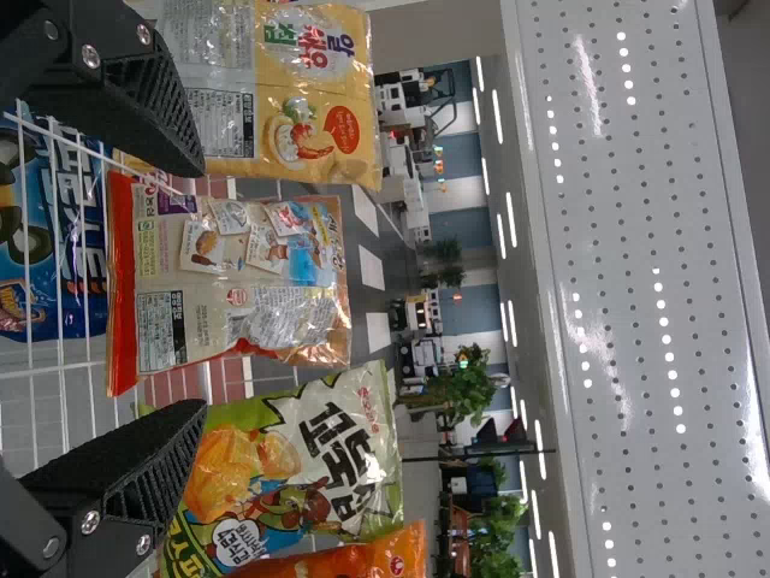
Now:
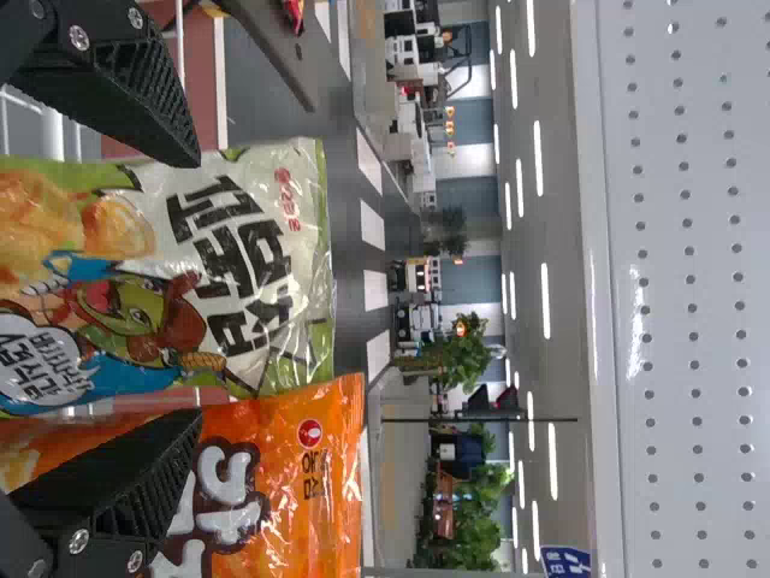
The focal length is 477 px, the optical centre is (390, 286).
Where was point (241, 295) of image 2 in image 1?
[350, 484]
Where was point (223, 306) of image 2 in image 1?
[340, 492]
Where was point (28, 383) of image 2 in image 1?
[235, 555]
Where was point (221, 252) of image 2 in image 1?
[338, 460]
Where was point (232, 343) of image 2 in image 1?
[345, 513]
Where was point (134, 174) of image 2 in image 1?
[276, 409]
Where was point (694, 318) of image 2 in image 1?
[630, 475]
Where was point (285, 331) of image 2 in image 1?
[373, 496]
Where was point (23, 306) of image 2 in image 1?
[234, 512]
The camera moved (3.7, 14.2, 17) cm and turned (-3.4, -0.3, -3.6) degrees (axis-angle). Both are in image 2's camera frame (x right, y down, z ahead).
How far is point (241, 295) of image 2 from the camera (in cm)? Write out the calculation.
Same point in image 1: (350, 484)
Lens distortion: small
With the camera's turn undone = (350, 484) rotated by (3.4, 0.3, 3.6) degrees = (342, 449)
Shift in y = 449 - 295 = 154 px
Pixels from centre = 449 - 286 = 163 px
Depth = (focal length * move down - pixels from centre * move ahead) / shift = (477 * 14.2 - 163 * 17) / 154 = (6773.4 - 2771) / 154 = 4002.4 / 154 = 26.0 cm
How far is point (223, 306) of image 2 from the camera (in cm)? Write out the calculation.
Same point in image 1: (340, 492)
Lens distortion: small
With the camera's turn undone = (340, 492) rotated by (3.4, 0.3, 3.6) degrees = (332, 456)
Shift in y = 456 - 306 = 150 px
Pixels from centre = 456 - 286 = 170 px
Depth = (focal length * move down - pixels from centre * move ahead) / shift = (477 * 14.2 - 170 * 17) / 150 = (6773.4 - 2890) / 150 = 3883.4 / 150 = 25.9 cm
